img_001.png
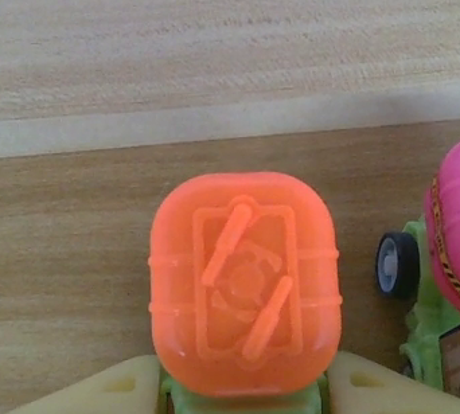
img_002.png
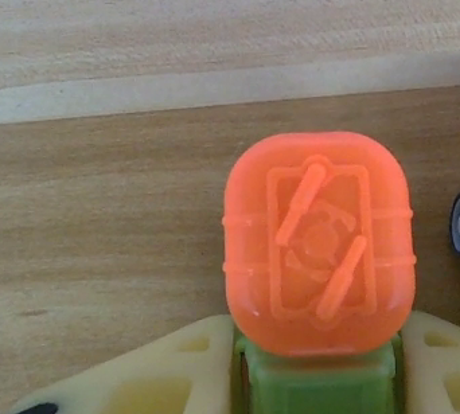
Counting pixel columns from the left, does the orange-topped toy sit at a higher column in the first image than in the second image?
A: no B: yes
A

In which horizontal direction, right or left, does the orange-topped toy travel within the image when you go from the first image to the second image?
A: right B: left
A

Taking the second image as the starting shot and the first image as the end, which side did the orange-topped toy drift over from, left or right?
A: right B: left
A

